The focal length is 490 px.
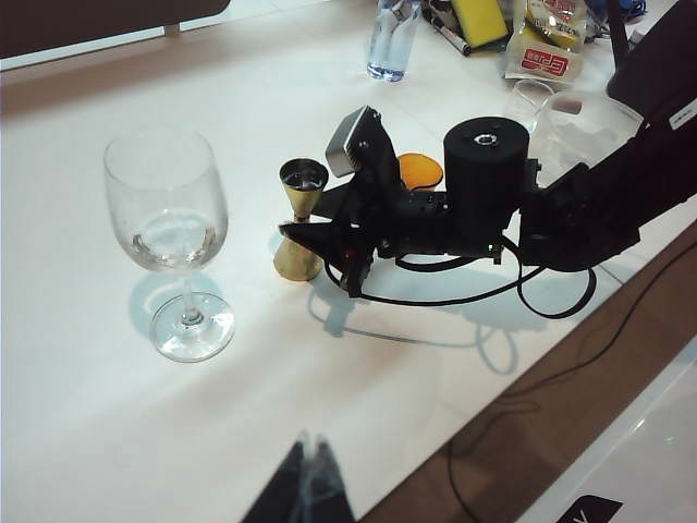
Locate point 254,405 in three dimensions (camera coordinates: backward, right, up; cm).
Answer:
(-42.4, -8.9, -12.2)

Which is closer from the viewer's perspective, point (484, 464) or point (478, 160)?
point (478, 160)

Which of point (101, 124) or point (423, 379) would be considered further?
point (101, 124)

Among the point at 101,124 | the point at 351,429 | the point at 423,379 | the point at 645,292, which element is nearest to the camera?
the point at 351,429

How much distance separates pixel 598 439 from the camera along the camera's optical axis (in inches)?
17.55

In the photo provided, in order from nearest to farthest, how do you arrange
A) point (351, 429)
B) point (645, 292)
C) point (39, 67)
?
point (351, 429) → point (39, 67) → point (645, 292)

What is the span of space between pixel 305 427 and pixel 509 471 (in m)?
0.816

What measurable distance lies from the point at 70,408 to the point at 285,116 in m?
0.446

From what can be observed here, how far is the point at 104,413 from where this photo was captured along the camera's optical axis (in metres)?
0.402

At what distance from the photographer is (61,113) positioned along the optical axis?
0.616 metres

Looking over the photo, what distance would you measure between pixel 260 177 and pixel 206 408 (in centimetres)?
29.1

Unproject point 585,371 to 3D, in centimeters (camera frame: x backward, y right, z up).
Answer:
(-127.1, 58.2, -27.7)

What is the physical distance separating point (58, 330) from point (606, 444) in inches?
19.56

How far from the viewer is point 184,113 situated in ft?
2.137

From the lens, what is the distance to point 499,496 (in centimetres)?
104.0

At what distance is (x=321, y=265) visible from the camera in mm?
519

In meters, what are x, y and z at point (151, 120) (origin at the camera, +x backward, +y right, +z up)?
(-0.634, -0.263, 0.182)

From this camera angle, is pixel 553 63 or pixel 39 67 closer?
pixel 39 67

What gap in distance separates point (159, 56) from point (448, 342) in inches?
22.98

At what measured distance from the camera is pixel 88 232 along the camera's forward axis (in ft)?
1.676

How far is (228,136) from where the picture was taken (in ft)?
2.087

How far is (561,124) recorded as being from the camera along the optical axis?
2.386 feet

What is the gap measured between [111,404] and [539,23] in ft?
2.585
